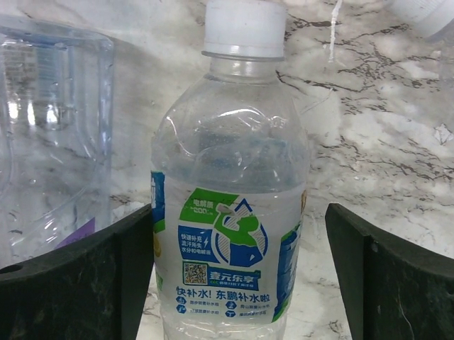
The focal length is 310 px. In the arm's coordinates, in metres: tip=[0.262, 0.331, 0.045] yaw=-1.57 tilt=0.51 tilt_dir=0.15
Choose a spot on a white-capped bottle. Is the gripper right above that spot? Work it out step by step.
White-capped bottle: at (230, 156)
Where the gripper would land: (242, 209)
Error right in the image: about -0.001 m
Error up in the image: about 0.037 m
Image right, in the arm's axes = (cos(yaw), sin(yaw)) = (cos(-1.57), sin(-1.57)) = (0.001, -1.000)
Image up, in the arm's axes = (-sin(yaw), cos(yaw)) = (1.000, 0.001)
Move = error right * image right + error up * image up = -0.001 * (0.001, -1.000) + 0.037 * (1.000, 0.001) = (0.037, 0.001) m
Target = tip + move = (0.262, 0.331) + (0.037, 0.001) = (0.299, 0.332) m
Length of the move = sqrt(0.037^2 + 0.001^2) = 0.037 m
Lined up (within 0.02 m)? 0.037 >= 0.02, so no
